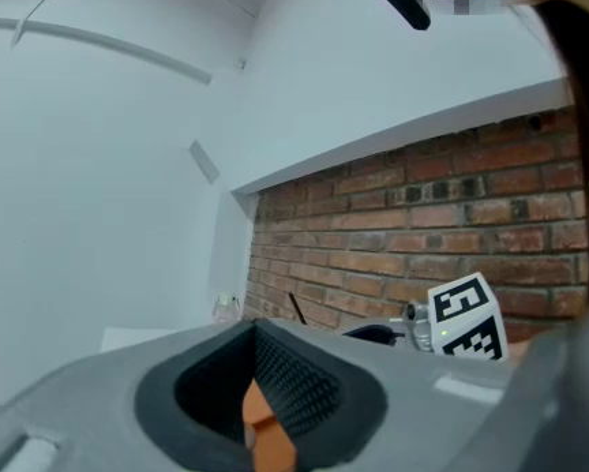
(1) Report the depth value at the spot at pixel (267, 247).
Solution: Close to 91.9 cm.
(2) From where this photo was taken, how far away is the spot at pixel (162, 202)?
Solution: Estimated at 84.9 cm.
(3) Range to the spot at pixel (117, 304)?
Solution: I'd estimate 68.8 cm.
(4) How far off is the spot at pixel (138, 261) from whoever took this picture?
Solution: Depth: 76.4 cm.
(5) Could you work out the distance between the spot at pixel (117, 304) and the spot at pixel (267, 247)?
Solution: ~73.9 cm
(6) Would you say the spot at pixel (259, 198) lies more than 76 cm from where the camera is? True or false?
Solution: True
